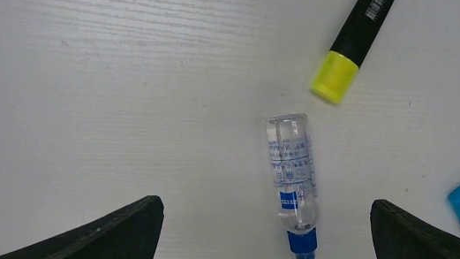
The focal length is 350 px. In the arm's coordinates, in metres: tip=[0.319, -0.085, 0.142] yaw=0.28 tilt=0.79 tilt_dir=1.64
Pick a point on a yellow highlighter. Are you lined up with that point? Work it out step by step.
Yellow highlighter: pixel (352, 44)
Where the gripper would land, going straight down: (236, 168)
Error right in the picture ≈ 0.085 m
Error up in the picture ≈ 0.094 m
Picture right, in the arm's axes = (cos(yaw), sin(yaw)) = (cos(0.28), sin(0.28)) = (0.961, 0.276)
Picture up, in the arm's axes = (-sin(yaw), cos(yaw)) = (-0.276, 0.961)
Move = error right × picture right + error up × picture up = 0.085 × (0.961, 0.276) + 0.094 × (-0.276, 0.961) = (0.056, 0.114) m
Target = tip + move = (0.319, -0.085) + (0.056, 0.114) = (0.375, 0.029) m
Distance to move = √(0.056² + 0.114²) = 0.127 m
Lined up (within 0.02 m)? 0.127 ≥ 0.02, so no
